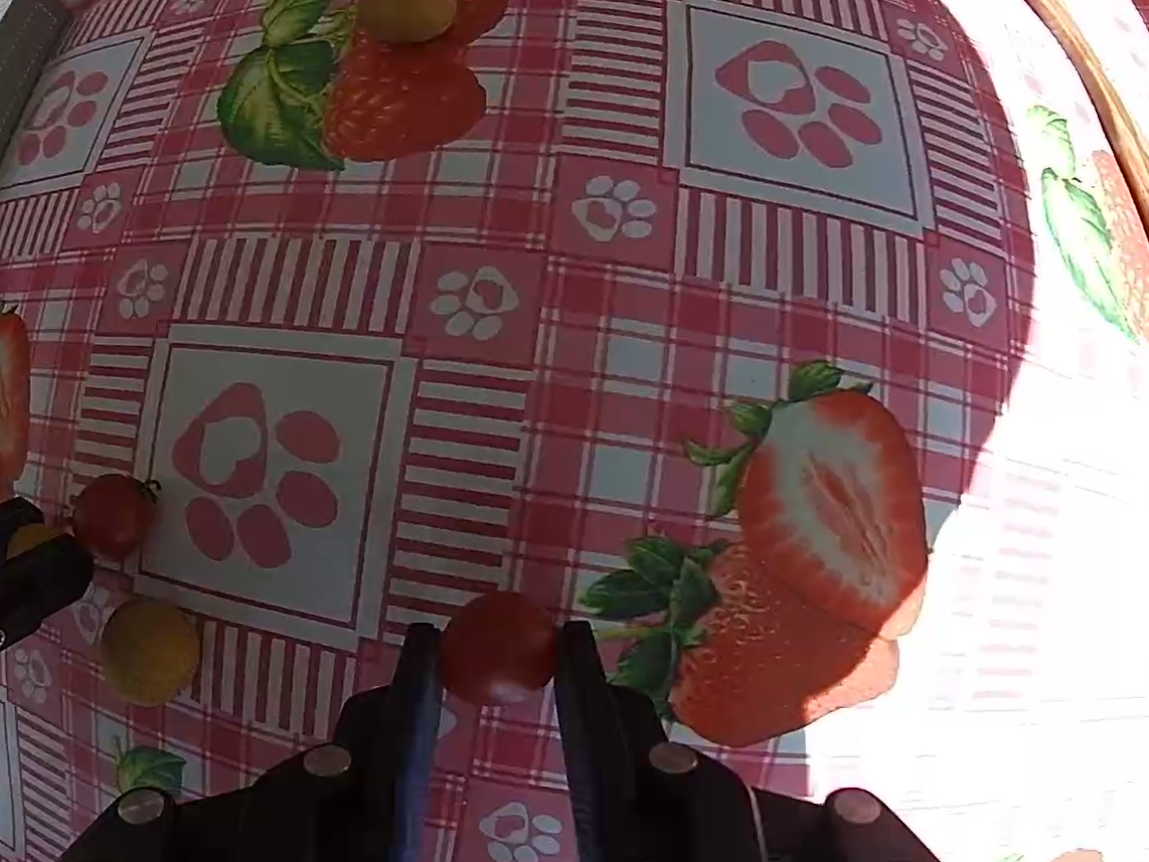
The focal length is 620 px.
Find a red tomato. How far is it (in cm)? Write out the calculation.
Pixel: (501, 643)
Edges: (499, 591), (499, 703)
Apparent size = 703 - 591 = 112 px
Physical size: about 2.1 cm
Depth = focal length * physical size / apparent size = 620 * 2.1 / 112 = 11.6 cm
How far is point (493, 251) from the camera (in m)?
0.137
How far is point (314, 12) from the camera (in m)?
0.147
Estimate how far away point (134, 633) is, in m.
0.125
